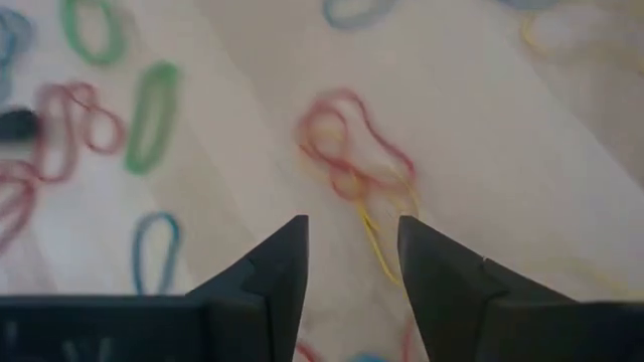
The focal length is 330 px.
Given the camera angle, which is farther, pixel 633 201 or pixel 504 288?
pixel 633 201

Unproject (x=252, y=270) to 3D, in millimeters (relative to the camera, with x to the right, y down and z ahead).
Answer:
(-14, 19, 67)

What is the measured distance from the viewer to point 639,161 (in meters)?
0.16

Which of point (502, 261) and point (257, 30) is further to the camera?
point (257, 30)

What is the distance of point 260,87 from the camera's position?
0.696ft

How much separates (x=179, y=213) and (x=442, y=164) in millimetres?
164

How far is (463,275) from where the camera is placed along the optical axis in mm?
67

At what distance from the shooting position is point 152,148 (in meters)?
0.22

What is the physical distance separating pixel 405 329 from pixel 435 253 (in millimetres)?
115

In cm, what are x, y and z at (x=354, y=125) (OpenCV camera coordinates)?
(2.0, -3.3, 19.6)

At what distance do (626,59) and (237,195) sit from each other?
228mm

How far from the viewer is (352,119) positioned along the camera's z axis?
0.20m

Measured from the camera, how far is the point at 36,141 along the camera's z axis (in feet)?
0.79

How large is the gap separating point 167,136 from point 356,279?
0.508ft

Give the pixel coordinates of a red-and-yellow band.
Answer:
(354, 160)

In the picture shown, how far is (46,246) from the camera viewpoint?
0.741ft

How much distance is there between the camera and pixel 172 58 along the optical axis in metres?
0.23

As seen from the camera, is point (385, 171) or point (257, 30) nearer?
point (385, 171)
